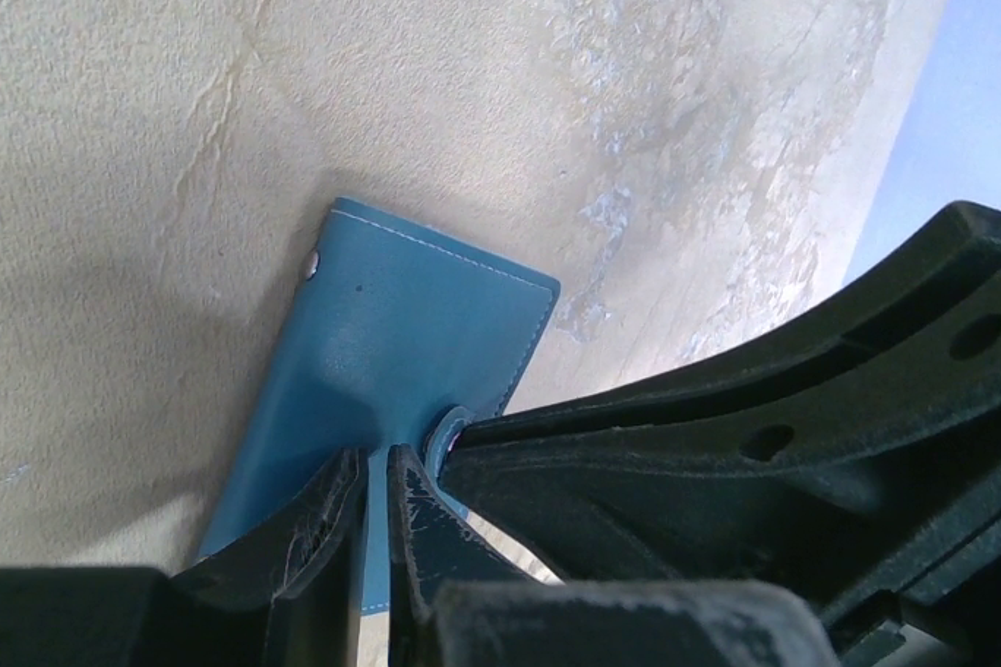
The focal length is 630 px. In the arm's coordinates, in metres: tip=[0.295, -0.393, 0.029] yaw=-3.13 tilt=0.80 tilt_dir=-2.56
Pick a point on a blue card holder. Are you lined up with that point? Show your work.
Blue card holder: at (419, 316)
Where the gripper would land if it went straight down: (325, 423)
Offset right in the image ≈ 0.017 m
Offset up in the image ≈ 0.030 m
Image right, in the arm's axes = (cos(yaw), sin(yaw)) = (cos(-3.13), sin(-3.13)) = (-1.000, -0.012)
Image up, in the arm's axes = (-sin(yaw), cos(yaw)) = (0.012, -1.000)
Move = offset right * image right + offset up * image up = 0.017 * (-1.000, -0.012) + 0.030 * (0.012, -1.000) = (-0.017, -0.030) m
Target = tip + move = (0.295, -0.393) + (-0.017, -0.030) = (0.278, -0.423) m
Length of the move = sqrt((-0.017)^2 + (-0.030)^2) = 0.034 m
Lined up (within 0.02 m)? 0.034 >= 0.02, so no
